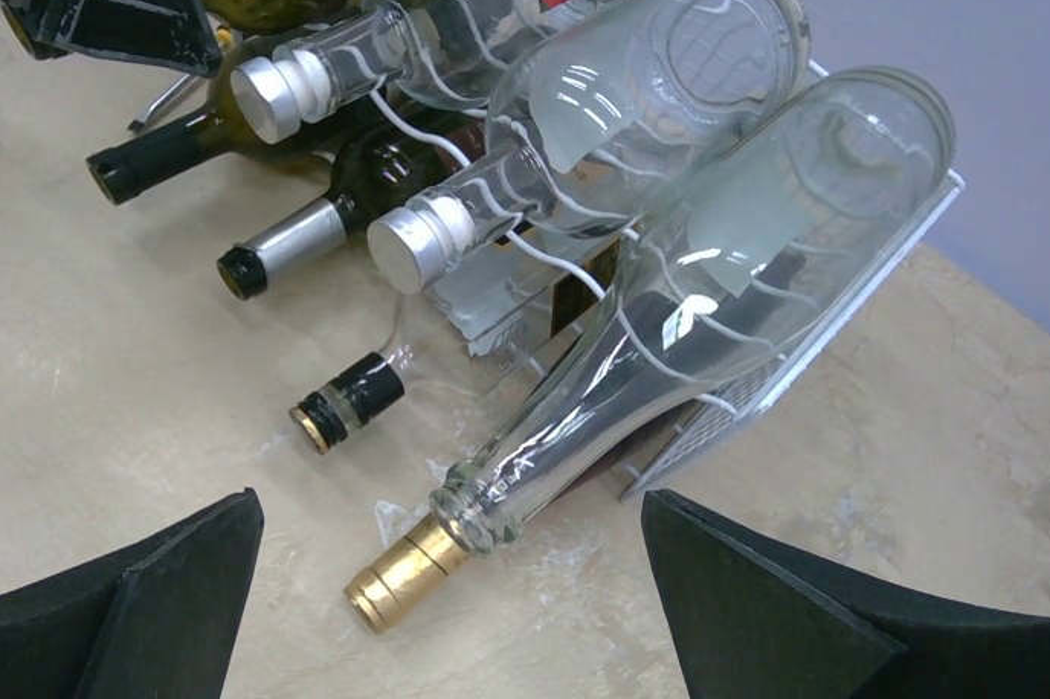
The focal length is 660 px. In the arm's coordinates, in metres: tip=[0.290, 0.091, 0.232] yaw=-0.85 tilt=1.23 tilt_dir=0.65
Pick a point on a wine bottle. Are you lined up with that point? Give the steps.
Wine bottle: pixel (452, 20)
Going straight down, the gripper lands at: (385, 602)
Error right in the image ≈ 0.010 m
Error up in the image ≈ 0.232 m
Image right, in the arm's axes = (cos(yaw), sin(yaw)) = (cos(-0.85), sin(-0.85)) = (0.660, -0.751)
Image up, in the arm's axes = (-sin(yaw), cos(yaw)) = (0.751, 0.660)
Move = error right × image right + error up × image up = 0.010 × (0.660, -0.751) + 0.232 × (0.751, 0.660) = (0.181, 0.146) m
New position = tip + move = (0.290, 0.091) + (0.181, 0.146) = (0.471, 0.237) m
Distance to move = √(0.181² + 0.146²) = 0.233 m
Lined up (within 0.02 m)? 0.233 ≥ 0.02, so no
